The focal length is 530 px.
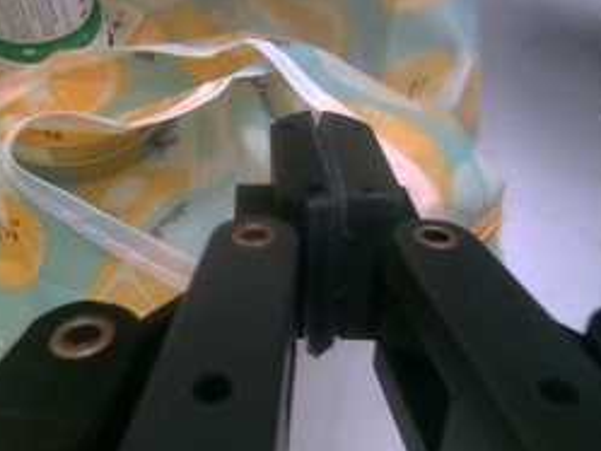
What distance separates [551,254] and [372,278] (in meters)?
0.167

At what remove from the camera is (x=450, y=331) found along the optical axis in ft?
0.212

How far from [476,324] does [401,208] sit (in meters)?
0.032

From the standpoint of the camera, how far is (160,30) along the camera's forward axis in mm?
226

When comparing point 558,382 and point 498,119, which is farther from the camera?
point 498,119

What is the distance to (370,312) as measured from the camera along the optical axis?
0.096 meters

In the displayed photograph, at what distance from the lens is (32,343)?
0.061 metres

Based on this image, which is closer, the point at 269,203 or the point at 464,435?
the point at 464,435

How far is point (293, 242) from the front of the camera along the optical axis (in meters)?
0.081

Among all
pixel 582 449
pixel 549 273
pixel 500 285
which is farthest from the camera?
pixel 549 273

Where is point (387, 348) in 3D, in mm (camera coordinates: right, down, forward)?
(15, 21, 91)

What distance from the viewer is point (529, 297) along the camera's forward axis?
0.228 ft

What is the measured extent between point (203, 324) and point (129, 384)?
0.43 inches

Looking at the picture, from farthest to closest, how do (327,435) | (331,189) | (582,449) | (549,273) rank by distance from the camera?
(549,273) > (327,435) > (331,189) > (582,449)

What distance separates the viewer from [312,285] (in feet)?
0.302

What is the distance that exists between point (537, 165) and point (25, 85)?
21.7 cm

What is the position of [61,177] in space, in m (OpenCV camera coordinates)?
(-0.082, -0.017, 0.175)

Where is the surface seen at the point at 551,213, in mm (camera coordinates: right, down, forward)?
(113, -6, 239)

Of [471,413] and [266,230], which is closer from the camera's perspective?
[471,413]

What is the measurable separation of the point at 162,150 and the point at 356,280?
0.380 ft

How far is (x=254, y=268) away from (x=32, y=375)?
0.031 meters

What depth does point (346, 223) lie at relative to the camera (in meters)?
0.091

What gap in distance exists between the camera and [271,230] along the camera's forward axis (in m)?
0.084
